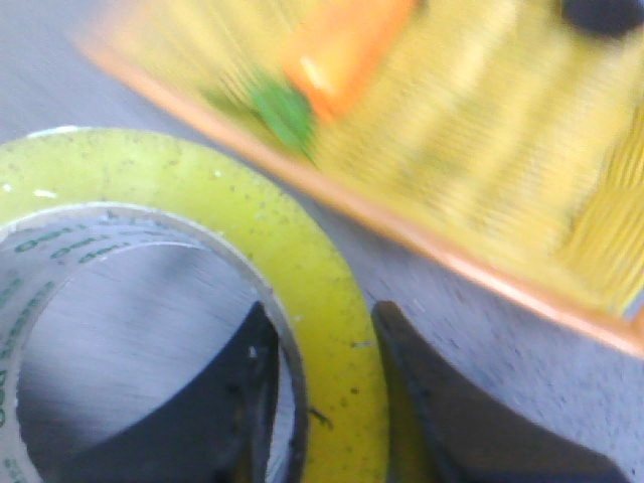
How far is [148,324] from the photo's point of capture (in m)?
0.27

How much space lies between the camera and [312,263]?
97mm

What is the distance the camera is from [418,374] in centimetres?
8.0

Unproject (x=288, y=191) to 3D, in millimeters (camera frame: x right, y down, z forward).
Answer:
(-19, -16, 271)

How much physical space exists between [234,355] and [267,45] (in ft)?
0.86

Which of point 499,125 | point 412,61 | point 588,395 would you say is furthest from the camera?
point 412,61

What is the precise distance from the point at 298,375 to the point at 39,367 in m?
0.24

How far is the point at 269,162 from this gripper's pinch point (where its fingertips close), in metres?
0.13

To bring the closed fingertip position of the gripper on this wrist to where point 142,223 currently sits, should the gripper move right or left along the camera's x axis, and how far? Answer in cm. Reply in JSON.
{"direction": "left", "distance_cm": 3.6}

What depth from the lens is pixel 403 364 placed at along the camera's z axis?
8.4 cm

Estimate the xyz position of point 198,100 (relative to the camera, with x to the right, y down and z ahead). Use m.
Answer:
(-0.061, -0.059, 0.243)

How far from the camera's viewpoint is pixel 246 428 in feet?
0.21

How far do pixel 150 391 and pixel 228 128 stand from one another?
0.14 meters

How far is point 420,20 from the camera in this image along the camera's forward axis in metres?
0.29

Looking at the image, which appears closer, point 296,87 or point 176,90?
point 176,90

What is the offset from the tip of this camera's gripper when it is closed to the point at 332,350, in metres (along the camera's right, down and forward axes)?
(0.002, -0.009, -0.025)

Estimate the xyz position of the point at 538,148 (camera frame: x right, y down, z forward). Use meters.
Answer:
(0.110, -0.037, 0.254)

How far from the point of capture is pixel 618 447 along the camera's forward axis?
22.7 cm

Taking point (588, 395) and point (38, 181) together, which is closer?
point (38, 181)

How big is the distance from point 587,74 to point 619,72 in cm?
1.6

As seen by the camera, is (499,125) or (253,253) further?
(499,125)

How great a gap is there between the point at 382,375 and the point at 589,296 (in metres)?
0.17

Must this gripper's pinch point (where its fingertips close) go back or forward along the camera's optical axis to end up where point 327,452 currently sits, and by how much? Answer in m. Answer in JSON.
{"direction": "back", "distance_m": 0.029}

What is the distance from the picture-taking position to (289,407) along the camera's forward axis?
6.9 centimetres

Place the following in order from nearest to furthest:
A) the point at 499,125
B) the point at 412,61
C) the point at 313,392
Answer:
1. the point at 313,392
2. the point at 499,125
3. the point at 412,61

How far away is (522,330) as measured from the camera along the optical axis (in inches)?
9.85

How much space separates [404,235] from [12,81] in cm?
30.7
